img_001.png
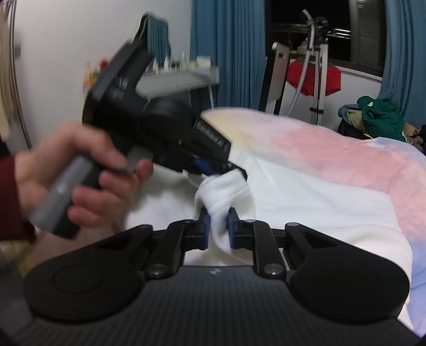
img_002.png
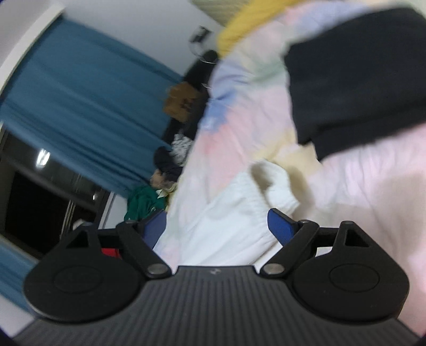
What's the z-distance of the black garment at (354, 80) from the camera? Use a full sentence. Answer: The z-distance from the camera to the black garment at (354, 80) is 0.190 m.
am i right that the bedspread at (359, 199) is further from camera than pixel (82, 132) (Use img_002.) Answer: no
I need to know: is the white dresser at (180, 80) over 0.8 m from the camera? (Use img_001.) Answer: yes
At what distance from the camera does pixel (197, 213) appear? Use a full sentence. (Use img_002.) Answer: Pixel (197, 213) appears at a camera distance of 0.535 m.
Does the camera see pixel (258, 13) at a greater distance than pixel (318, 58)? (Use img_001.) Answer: yes
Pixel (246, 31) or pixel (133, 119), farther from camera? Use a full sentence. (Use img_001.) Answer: Of pixel (246, 31) and pixel (133, 119), the more distant from the viewpoint is pixel (246, 31).
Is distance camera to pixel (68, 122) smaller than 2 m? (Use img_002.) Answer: yes
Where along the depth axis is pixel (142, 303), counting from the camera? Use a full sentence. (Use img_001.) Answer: Relative to the camera, pixel (142, 303) sits at a depth of 0.043 m.
